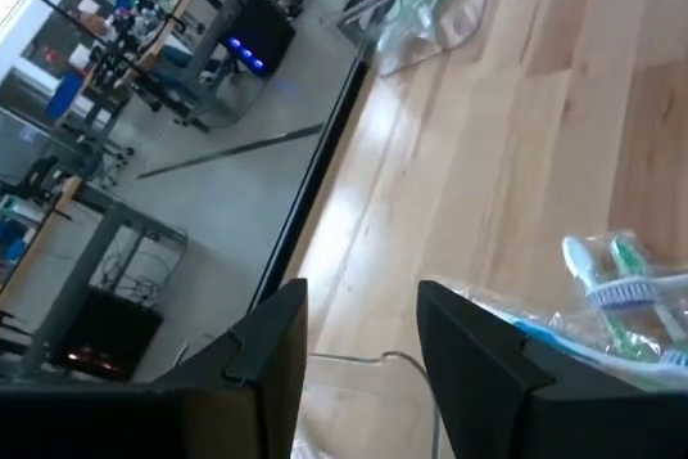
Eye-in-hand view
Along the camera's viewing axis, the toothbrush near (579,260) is 26.1 centimeters out.
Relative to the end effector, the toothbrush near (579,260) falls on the right.
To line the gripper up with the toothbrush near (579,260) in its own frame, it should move 15.3 centimeters to the right and 5.1 centimeters down.
